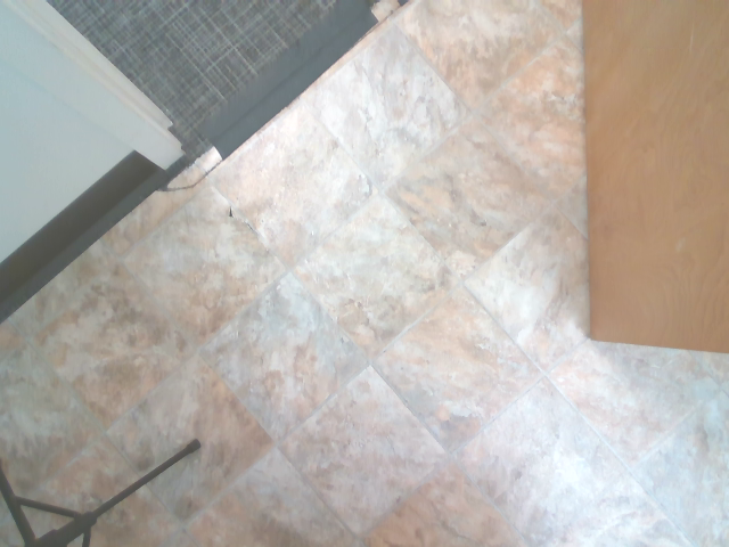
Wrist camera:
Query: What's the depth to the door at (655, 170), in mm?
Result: around 816 millimeters
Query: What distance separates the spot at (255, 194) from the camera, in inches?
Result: around 41.8 inches
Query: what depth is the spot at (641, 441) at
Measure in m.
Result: around 1.043 meters
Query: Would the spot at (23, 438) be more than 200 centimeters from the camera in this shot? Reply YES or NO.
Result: NO
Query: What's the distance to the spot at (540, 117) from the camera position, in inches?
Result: around 41.7 inches
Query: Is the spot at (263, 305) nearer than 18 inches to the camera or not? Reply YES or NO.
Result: NO
